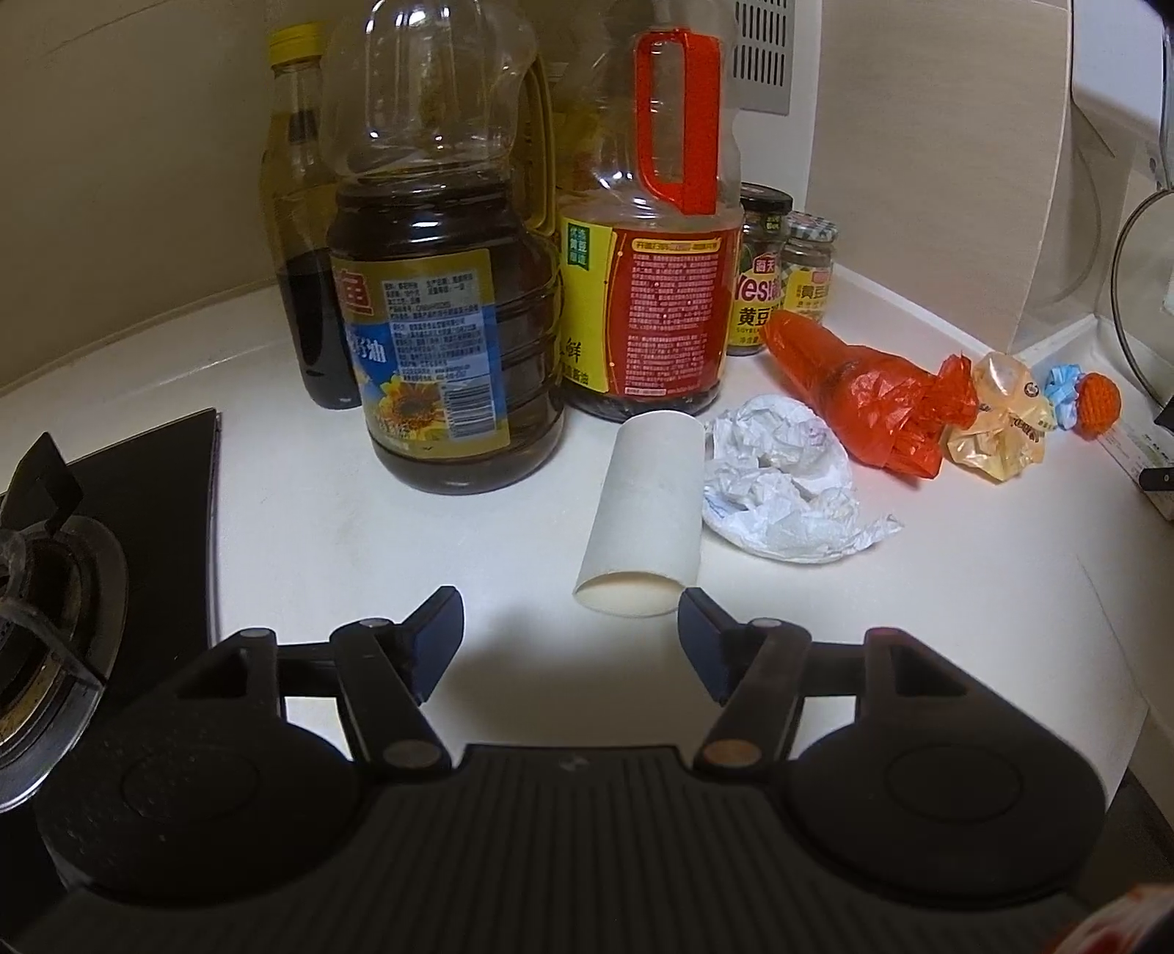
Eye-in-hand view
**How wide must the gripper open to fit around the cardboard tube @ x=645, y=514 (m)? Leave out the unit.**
0.048

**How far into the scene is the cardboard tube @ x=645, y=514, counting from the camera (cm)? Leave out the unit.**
22.9

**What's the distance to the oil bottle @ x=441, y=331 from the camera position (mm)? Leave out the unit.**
219

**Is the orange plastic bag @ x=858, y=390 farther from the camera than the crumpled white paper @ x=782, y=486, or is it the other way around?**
orange plastic bag

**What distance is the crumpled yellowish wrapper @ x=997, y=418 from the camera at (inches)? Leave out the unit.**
10.7

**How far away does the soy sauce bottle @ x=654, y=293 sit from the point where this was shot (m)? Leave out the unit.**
0.270

